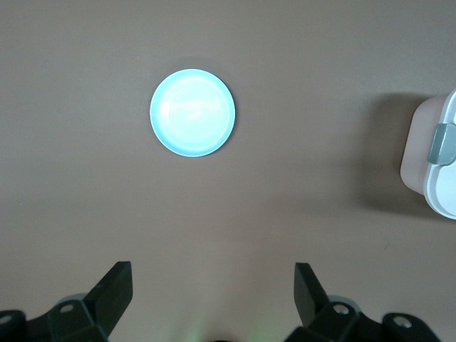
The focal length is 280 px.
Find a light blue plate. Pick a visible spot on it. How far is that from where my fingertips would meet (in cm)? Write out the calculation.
Where the fingertips would meet: at (212, 278), depth ≈ 16.4 cm
Light blue plate: at (192, 103), depth ≈ 59.9 cm
Ahead = object depth - fingertip depth = 59.9 - 16.4 = 43.5 cm
Right of the fingertips ≈ -7.1 cm
Down from the fingertips ≈ -21.5 cm
Straight-line distance = √(ahead² + right² + down²) = √(43.5² + (-7.1)² + (-21.5)²) = 49.0 cm
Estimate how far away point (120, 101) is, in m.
0.618
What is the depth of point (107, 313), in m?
0.122
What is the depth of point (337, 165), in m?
0.607
